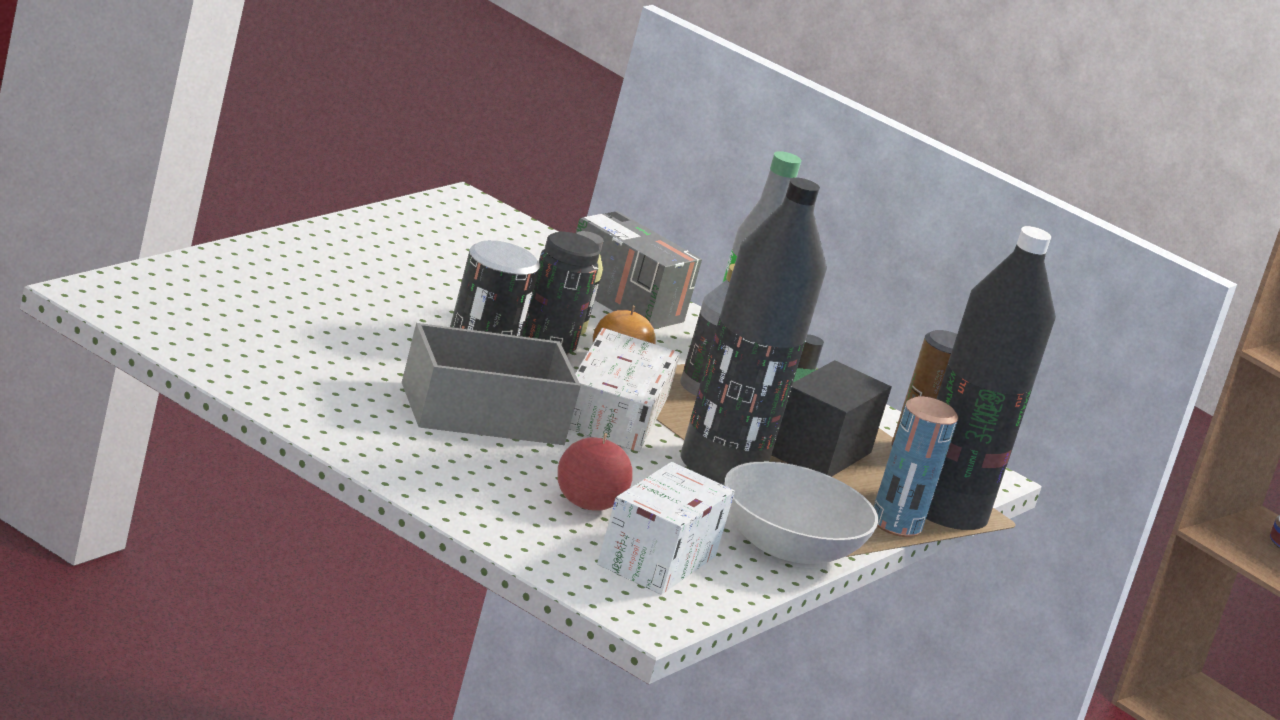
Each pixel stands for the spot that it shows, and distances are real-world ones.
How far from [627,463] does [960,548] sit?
2.871 feet

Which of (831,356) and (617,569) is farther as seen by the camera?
(831,356)

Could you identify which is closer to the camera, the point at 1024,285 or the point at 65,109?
the point at 1024,285

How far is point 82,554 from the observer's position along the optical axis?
15.833ft

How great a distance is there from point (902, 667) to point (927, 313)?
1.441ft

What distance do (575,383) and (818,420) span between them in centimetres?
26.2

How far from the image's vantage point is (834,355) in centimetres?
409.4

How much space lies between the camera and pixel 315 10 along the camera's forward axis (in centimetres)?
723.7

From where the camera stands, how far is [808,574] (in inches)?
129.09

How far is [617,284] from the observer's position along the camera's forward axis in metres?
3.735

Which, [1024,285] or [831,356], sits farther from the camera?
[831,356]

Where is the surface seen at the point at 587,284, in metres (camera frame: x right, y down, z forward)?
(-0.055, -0.078, 3.566)

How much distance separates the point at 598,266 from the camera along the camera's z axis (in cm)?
358.1

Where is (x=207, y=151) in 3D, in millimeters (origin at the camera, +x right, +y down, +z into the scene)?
(-586, -283, 4653)

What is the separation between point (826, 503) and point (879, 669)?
81.8cm

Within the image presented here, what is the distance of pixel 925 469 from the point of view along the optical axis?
337.1 cm

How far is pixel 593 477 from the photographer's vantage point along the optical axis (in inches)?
127.79
